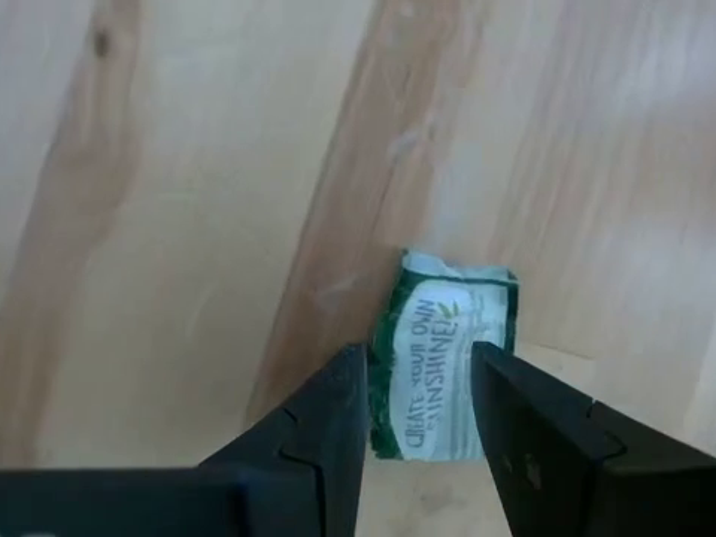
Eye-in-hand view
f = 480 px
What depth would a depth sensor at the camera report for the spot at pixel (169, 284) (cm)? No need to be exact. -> 10
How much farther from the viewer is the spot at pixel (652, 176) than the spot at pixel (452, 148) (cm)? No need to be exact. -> 3
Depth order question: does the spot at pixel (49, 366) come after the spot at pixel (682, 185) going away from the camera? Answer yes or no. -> no
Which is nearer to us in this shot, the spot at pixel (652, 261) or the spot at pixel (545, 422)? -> spot at pixel (545, 422)
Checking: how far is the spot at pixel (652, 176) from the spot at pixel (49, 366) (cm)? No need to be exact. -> 18
